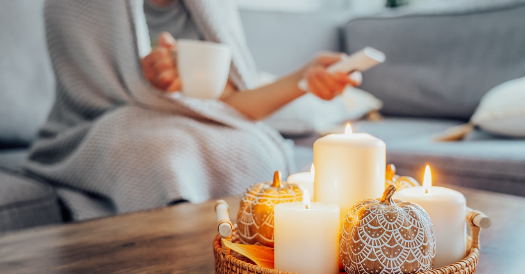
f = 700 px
Input: Let me know the depth of the lit candle at 441,218. Answer in centimeters.
Output: 75.0 cm.
Input: Is the width of the white mug above 12 cm? Return a boolean.
Output: False
Input: how long is the ceramic pumpkin at 263,209 actually, not in the image
Answer in centimeters.
Output: 8.7 cm.
Input: What's the depth of the white mug in this frame in centimeters?
Output: 107.4 cm.
